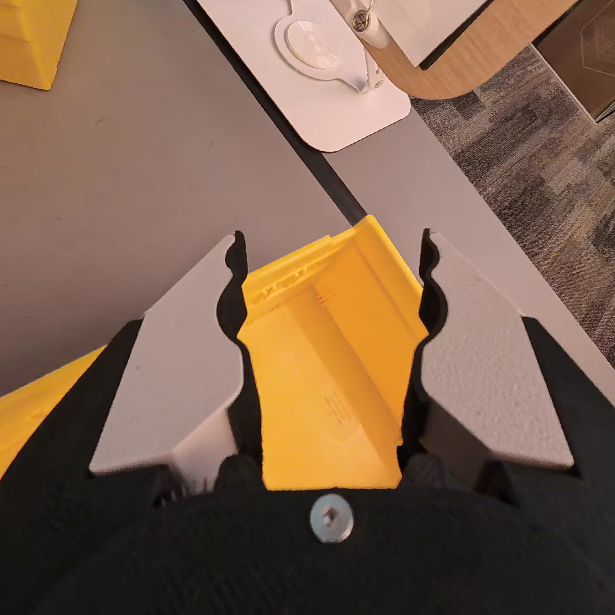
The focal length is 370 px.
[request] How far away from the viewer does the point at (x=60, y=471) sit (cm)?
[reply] 6.7 cm, roughly.
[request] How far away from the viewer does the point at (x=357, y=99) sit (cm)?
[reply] 37.2 cm, roughly.
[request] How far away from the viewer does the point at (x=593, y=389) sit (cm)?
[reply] 7.0 cm, roughly.
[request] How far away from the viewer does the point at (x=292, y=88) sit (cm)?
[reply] 34.7 cm, roughly.
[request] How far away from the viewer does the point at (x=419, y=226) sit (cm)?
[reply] 36.6 cm, roughly.
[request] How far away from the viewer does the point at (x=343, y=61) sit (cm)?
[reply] 37.3 cm, roughly.
